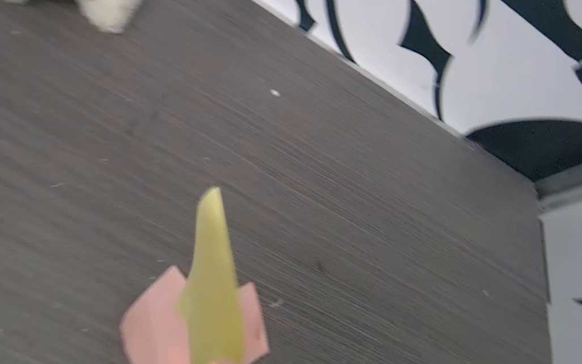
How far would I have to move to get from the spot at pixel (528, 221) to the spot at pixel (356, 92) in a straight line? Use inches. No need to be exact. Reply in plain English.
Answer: Measured in 3D, the distance from the spot at pixel (528, 221) to the spot at pixel (356, 92) is 11 inches.
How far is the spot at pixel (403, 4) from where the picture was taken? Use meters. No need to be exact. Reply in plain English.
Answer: The distance from the camera to the spot at pixel (403, 4) is 0.48 meters.
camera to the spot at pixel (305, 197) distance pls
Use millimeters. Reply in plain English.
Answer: In camera coordinates, the spot at pixel (305, 197) has a depth of 396 millimeters.
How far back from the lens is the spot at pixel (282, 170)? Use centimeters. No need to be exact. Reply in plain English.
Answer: From the lens, the spot at pixel (282, 170) is about 39 centimeters away.
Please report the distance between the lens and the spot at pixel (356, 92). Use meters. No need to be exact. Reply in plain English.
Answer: The depth of the spot at pixel (356, 92) is 0.51 meters.
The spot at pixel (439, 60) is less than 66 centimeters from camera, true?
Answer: Yes.
